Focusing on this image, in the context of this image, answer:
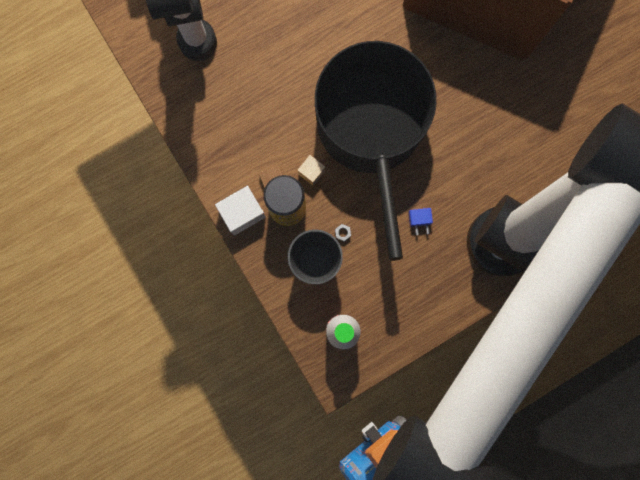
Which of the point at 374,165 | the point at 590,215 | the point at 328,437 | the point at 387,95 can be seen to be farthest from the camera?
the point at 328,437

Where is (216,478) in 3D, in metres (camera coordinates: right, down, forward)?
(-0.270, 0.621, 1.657)

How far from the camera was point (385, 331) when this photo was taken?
1107mm

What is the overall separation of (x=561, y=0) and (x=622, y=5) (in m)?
0.31

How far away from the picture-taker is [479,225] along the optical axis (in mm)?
1094

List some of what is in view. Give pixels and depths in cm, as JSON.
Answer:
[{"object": "bottle", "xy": [343, 331], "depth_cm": 97.7}, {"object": "cup", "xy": [315, 256], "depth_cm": 111.9}]

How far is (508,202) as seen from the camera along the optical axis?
1.00 metres

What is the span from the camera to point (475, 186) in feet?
3.73

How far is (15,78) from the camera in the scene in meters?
1.79

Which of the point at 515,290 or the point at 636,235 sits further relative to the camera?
the point at 636,235

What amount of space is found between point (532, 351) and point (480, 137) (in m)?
0.57

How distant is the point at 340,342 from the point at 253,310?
74.4cm

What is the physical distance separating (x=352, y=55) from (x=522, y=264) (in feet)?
1.47

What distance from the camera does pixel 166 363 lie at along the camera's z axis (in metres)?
1.69

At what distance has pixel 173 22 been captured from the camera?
102.3 cm

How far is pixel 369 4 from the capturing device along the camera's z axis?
1.18 m

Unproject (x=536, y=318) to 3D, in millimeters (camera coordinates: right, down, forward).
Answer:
(227, 82, 666)

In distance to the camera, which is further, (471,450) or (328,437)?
(328,437)
